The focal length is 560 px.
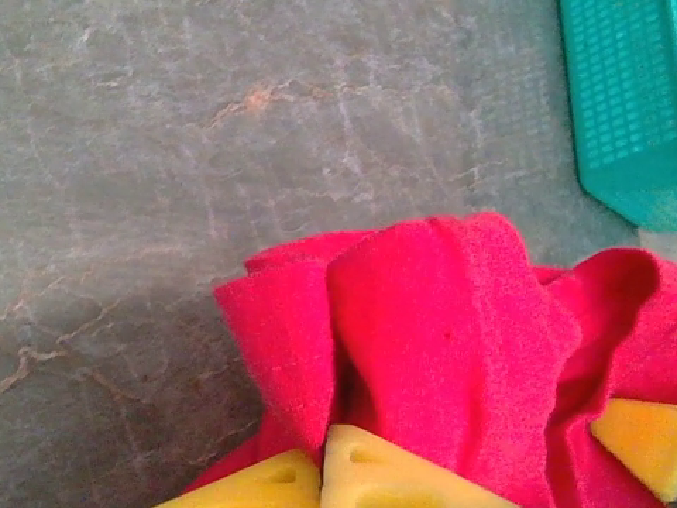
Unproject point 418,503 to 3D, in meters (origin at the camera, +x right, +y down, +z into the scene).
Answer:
(0.010, 0.032, 0.071)

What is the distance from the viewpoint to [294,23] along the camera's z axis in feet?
0.952

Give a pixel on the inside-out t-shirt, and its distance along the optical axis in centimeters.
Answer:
(435, 325), 10.8 centimeters

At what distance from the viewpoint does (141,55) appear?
22.0 centimetres

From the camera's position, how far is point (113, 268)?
0.196 metres

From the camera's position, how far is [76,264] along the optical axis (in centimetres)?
18.7

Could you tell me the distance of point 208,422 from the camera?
0.213 meters

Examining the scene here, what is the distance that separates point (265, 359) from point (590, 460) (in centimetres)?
17.6

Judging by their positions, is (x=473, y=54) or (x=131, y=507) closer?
(x=131, y=507)

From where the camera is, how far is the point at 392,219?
0.321m

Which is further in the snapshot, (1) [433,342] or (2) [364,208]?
(2) [364,208]

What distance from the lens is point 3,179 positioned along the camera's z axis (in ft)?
0.574

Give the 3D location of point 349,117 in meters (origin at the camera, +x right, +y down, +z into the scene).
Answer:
(0.006, -0.076, 0.309)

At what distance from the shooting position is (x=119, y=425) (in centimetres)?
18.8

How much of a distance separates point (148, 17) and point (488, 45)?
0.313 m

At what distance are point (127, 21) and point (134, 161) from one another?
59mm

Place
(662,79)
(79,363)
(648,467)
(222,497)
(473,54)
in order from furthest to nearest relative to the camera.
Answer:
(662,79) → (473,54) → (648,467) → (79,363) → (222,497)

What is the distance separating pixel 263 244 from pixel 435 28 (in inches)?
9.43
